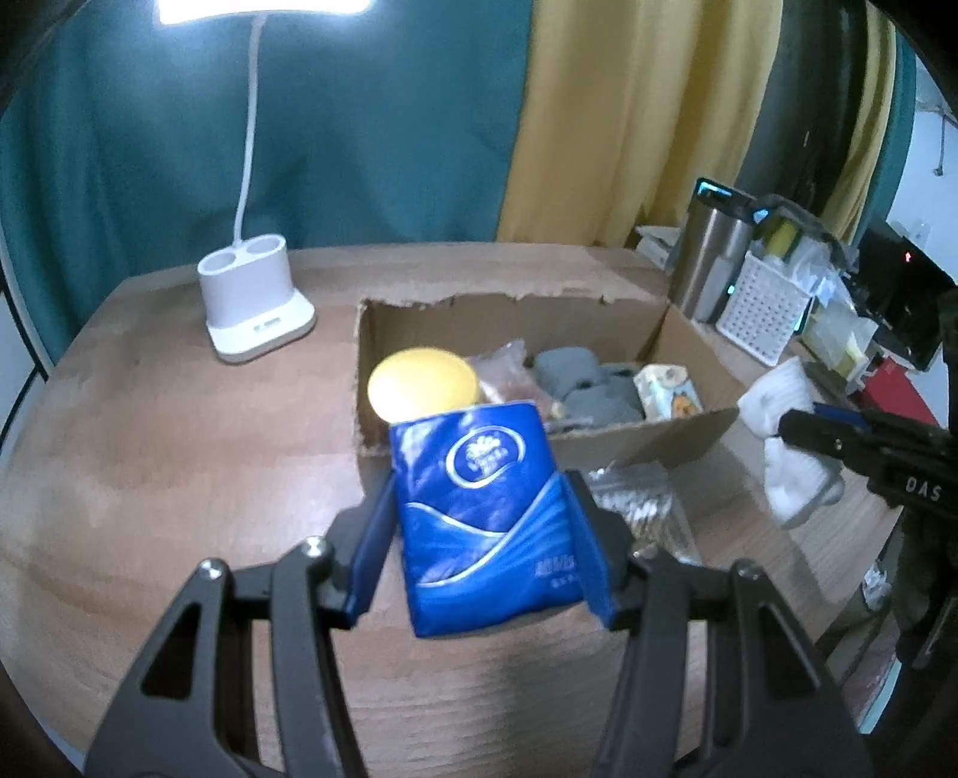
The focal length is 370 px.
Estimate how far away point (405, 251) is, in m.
0.46
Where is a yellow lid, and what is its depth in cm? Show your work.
Location: (417, 382)
Opposite edges: (368, 394), (473, 369)
Size in the image = √((473 - 368)² + (394 - 369)²) = 108 px
Actual size ≈ 5.6 cm
Depth = focal length · actual size / size in the image = 370 · 5.6 / 108 = 19.2 cm
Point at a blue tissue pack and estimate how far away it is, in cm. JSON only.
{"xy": [480, 492], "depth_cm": 10.5}
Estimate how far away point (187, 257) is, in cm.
38.0
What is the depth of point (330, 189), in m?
0.39
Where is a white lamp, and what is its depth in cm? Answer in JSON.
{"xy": [257, 312], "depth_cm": 29.5}
